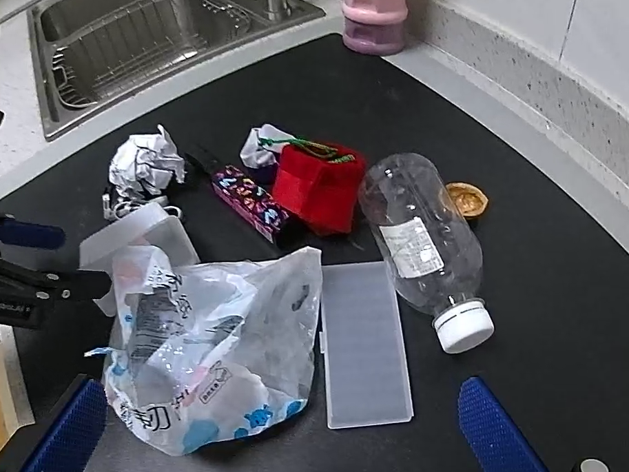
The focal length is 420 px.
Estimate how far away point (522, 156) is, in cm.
32.8
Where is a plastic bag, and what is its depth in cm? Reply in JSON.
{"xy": [222, 347], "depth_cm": 21.6}
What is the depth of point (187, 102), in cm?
42.4
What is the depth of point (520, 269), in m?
0.271
